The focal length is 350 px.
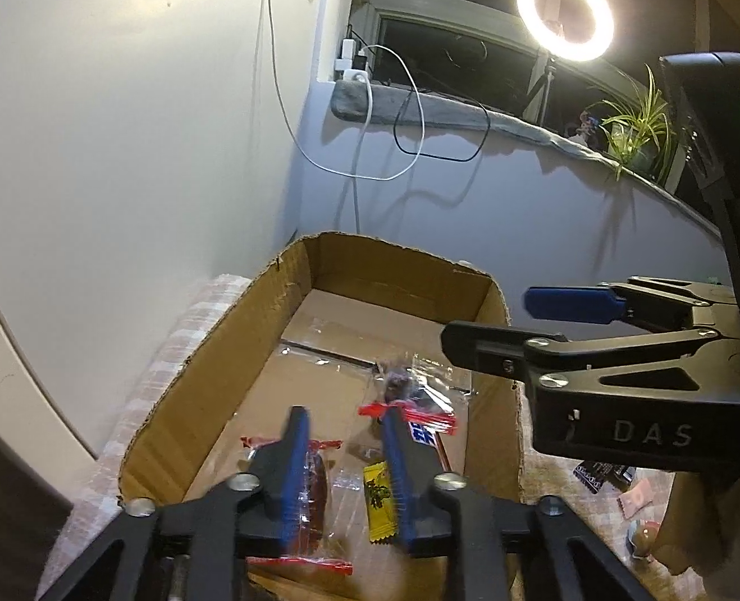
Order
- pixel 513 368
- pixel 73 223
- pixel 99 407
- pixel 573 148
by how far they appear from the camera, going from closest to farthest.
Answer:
pixel 513 368, pixel 73 223, pixel 99 407, pixel 573 148

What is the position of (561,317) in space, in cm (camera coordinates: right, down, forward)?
(9.5, 0.7, 15.3)

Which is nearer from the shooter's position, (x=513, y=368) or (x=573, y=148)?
(x=513, y=368)

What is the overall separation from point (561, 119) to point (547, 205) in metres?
0.852

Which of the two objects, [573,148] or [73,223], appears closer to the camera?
[73,223]

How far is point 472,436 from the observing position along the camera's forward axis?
0.691ft

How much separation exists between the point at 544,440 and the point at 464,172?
25.81 inches

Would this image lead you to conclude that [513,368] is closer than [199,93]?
Yes

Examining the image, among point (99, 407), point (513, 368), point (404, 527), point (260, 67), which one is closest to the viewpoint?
point (404, 527)

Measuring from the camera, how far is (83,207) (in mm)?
140

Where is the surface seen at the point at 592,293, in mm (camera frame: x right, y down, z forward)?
(107, -6, 141)

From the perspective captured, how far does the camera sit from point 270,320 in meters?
0.246

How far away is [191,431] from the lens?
15.6 cm

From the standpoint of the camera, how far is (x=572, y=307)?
0.147 m

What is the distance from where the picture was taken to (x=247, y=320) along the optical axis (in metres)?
0.214

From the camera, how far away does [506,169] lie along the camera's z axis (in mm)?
625

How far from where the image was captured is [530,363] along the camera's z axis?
0.096m

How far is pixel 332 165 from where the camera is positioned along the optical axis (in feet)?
2.143

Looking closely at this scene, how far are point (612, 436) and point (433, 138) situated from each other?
648mm

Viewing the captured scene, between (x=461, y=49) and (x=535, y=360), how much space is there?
4.767ft

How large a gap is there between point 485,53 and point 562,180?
34.07 inches

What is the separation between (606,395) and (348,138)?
0.657 meters

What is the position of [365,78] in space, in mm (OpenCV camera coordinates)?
(-1, -487, 645)
